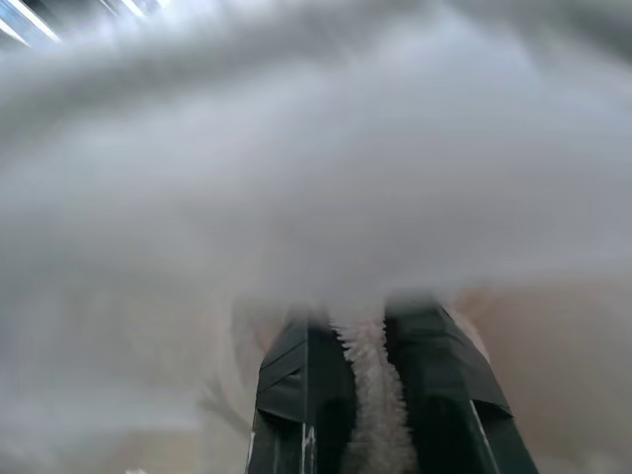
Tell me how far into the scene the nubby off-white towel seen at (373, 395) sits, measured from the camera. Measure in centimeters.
about 6.2 cm

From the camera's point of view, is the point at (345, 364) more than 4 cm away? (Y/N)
Y

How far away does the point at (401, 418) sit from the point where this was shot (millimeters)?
about 59 mm

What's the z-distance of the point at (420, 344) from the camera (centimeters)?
about 6.2 cm

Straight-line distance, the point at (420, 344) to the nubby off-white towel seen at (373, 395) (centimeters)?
about 1.1 cm

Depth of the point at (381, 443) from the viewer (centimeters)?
about 5.8 cm

